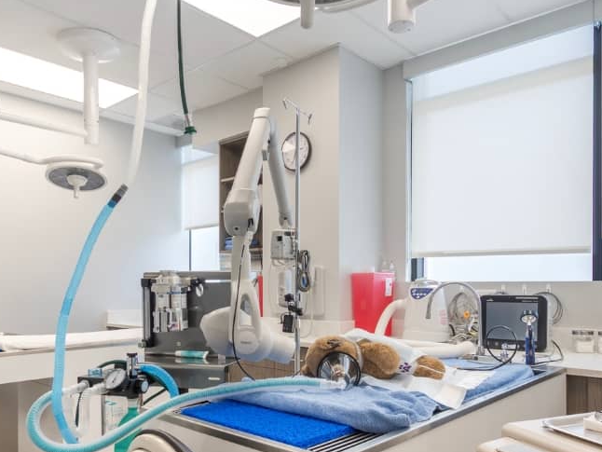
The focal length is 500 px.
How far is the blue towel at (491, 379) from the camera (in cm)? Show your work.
Endpoints: (465, 394), (536, 371)
Actual span ≈ 23.9 cm
Span in the image = √((536 - 465)² + (394 - 371)²) = 75 px
Depth = focal length × actual span / span in the image = 500 × 23.9 / 75 = 159.3 cm
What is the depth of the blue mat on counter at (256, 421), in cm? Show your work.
Endpoints: (190, 407), (338, 439)
Actual span ≈ 32.2 cm
Span in the image = √((338 - 190)² + (439 - 407)²) = 151 px
Depth = focal length × actual span / span in the image = 500 × 32.2 / 151 = 106.6 cm
